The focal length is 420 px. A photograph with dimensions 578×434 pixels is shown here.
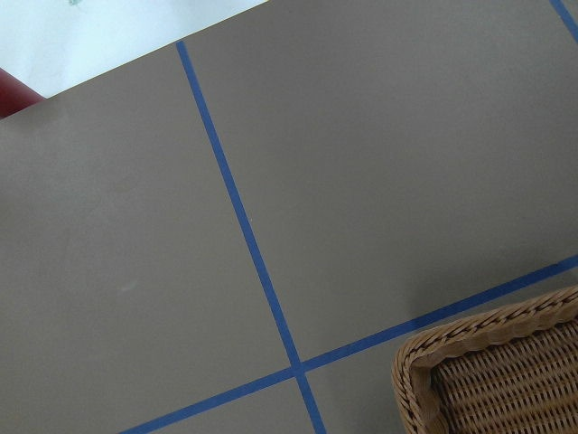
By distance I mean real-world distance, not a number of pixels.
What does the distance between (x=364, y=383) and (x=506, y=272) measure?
0.575 feet

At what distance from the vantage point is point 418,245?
424mm

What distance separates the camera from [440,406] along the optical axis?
37.9cm

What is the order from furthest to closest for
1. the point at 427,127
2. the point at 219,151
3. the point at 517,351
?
the point at 219,151 → the point at 427,127 → the point at 517,351

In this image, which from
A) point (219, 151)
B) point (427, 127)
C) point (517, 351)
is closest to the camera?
point (517, 351)

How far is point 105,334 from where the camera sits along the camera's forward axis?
0.453 meters

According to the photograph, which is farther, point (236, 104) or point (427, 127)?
point (236, 104)

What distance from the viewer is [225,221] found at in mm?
458

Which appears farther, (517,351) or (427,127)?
(427,127)

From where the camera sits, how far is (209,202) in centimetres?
46.5

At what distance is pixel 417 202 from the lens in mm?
433

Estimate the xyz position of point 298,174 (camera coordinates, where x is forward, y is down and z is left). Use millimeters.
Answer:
(457, -49, -10)

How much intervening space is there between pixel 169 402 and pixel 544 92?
0.504m

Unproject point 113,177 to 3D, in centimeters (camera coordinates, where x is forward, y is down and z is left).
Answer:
(48.8, -4.8, 20.4)

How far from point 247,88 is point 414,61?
0.621 feet

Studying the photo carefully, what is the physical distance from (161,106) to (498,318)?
416mm

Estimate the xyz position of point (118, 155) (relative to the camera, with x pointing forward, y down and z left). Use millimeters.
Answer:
(493, -75, 200)

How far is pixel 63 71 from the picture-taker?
0.642 meters

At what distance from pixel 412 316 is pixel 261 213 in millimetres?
187

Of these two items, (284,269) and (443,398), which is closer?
(443,398)

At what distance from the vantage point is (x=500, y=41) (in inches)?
17.84

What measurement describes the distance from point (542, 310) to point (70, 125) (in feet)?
1.749

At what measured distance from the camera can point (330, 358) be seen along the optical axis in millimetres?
416
